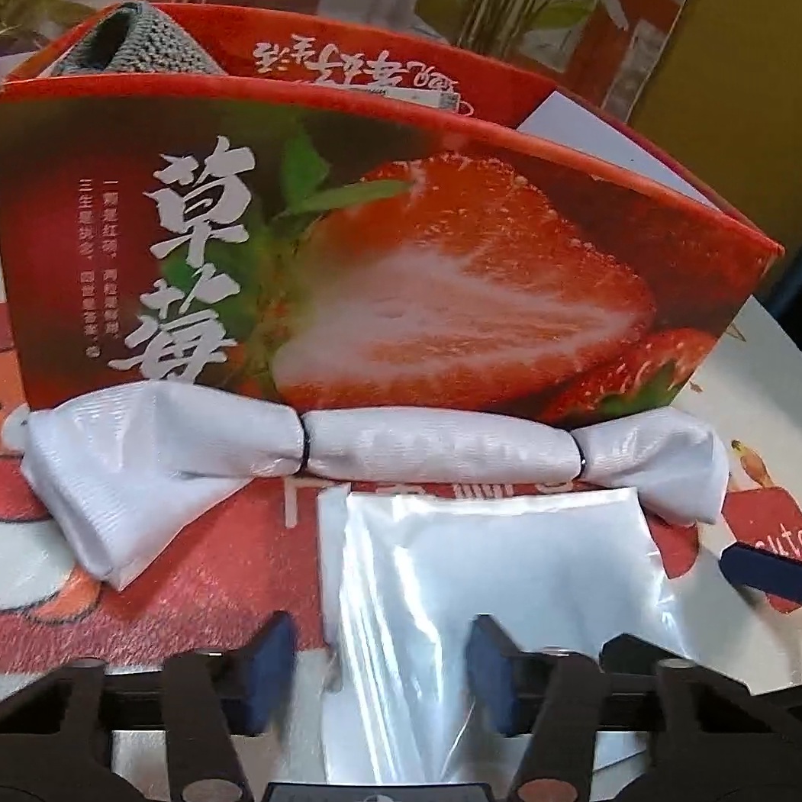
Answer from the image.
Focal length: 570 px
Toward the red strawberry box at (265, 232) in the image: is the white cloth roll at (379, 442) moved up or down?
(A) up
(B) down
A
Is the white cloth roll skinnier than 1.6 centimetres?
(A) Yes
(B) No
B
